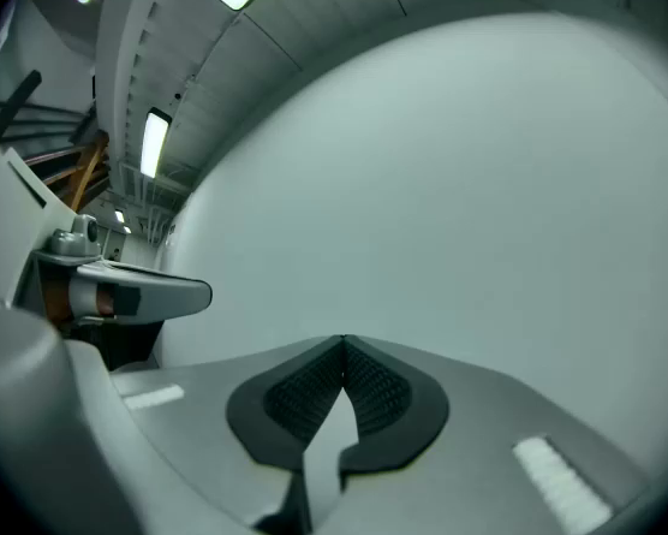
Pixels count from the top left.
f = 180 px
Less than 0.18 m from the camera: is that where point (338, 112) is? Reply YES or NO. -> NO.
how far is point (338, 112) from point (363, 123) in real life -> About 143 mm.
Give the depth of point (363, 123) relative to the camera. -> About 371 mm.
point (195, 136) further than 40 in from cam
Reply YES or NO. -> YES.
